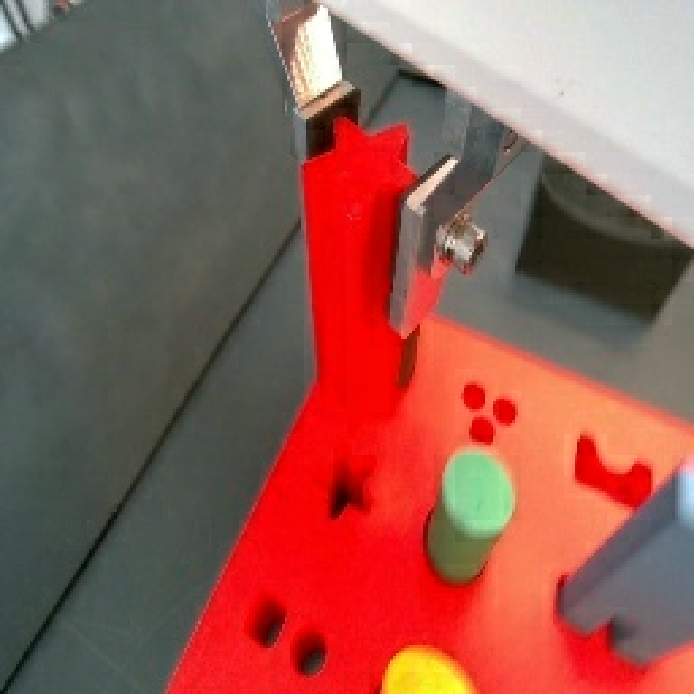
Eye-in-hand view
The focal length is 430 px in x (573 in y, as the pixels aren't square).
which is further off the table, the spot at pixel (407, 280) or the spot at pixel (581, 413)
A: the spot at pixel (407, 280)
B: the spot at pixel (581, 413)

A

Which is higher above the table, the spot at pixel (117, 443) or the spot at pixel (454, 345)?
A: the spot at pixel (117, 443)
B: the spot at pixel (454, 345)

B

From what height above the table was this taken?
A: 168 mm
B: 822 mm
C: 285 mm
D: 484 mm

C

